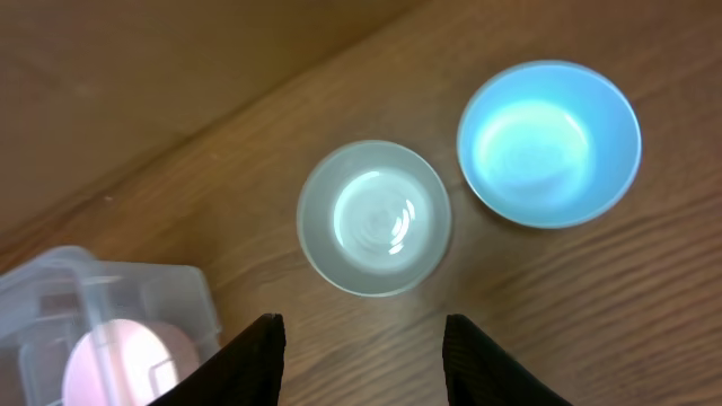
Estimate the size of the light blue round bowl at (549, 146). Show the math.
True size ~ 12.7 cm
Edges: (549, 61), (549, 227)
Apparent size = 227 - 61 = 166 px
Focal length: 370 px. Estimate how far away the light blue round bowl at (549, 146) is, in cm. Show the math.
Distance = focal length * true size / apparent size = 370 * 12.7 / 166 = 28.3 cm
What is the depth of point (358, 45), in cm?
35.3
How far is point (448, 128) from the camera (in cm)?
32.3
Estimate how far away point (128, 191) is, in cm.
40.3
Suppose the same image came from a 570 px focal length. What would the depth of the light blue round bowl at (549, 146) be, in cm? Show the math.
Distance = focal length * true size / apparent size = 570 * 12.7 / 166 = 43.6 cm
